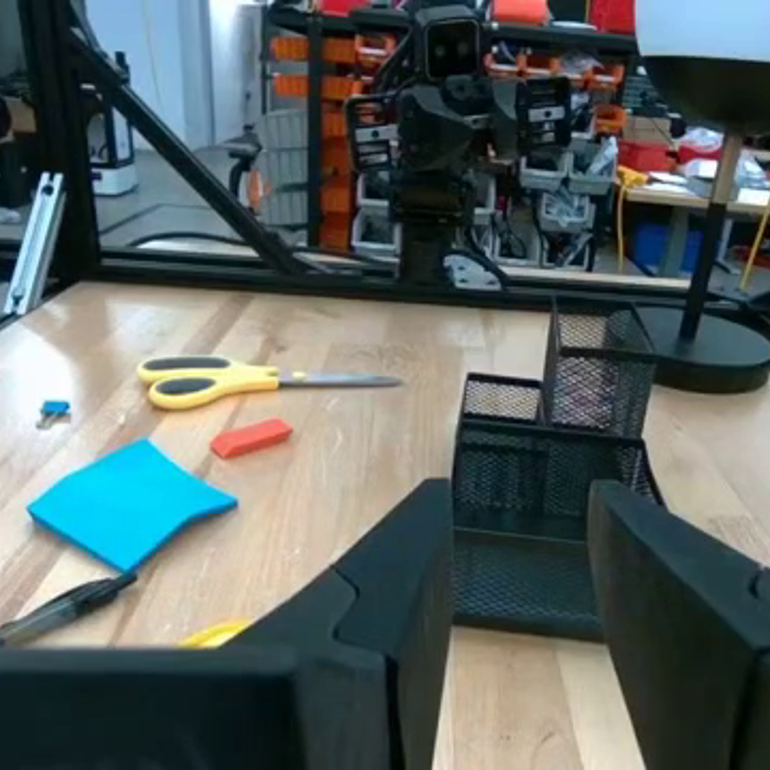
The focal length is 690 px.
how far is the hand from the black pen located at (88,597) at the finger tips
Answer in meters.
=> 0.265m
